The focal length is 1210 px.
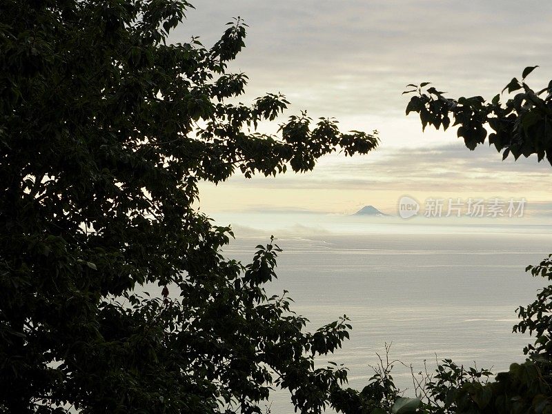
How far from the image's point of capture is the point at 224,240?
21.7m

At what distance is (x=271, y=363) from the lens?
21.6 m

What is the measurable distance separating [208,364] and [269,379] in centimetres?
197

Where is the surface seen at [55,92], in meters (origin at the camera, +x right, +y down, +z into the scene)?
(-2.51, -1.31, 13.80)

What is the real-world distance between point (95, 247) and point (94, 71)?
2.30m

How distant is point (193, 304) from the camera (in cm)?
2097

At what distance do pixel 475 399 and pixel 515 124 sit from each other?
1.67m

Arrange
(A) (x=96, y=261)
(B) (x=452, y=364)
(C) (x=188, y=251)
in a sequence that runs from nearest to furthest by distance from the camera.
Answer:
(A) (x=96, y=261) → (B) (x=452, y=364) → (C) (x=188, y=251)

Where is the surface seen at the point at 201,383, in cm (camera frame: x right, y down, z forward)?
(-114, 269, 1847)

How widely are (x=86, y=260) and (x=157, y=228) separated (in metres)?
5.30

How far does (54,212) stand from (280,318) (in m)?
8.76

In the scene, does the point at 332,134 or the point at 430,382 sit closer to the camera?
the point at 430,382

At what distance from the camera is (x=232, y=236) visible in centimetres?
2230

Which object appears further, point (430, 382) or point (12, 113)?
point (430, 382)

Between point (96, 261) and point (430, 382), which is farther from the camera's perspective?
point (430, 382)

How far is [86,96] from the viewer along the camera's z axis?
15.3 m

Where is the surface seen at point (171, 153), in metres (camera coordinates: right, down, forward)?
(-1.70, -0.87, 19.73)

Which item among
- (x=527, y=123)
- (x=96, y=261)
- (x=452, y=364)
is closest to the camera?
(x=527, y=123)

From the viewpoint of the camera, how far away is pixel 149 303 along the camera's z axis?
21672 millimetres

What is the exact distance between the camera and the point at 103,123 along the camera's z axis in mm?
16797

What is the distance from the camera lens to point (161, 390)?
15.6 meters

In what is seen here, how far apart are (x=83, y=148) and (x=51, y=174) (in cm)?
170

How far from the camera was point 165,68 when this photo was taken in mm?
20969
